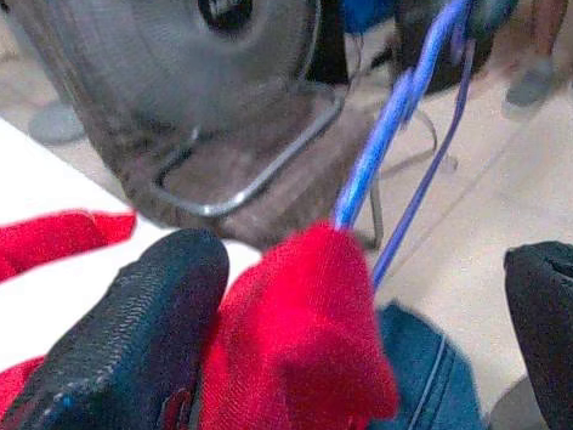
Query: Report the depth value at pixel column 313, row 141. Measure in m. Roughly is fine.
Result: 1.03 m
Query: Find the distance between pixel column 165, row 196 and the camera. Measure in m. Roughly is fine.
Result: 0.96 m
Query: Am I right that pixel column 366, row 371 is closer to the camera than pixel column 253, row 5, or not? Write 1 for yes and 0 for no.
Result: 1
Query: Find the depth of pixel column 55, row 9. Measure in m. Roughly is fine.
Result: 0.69 m
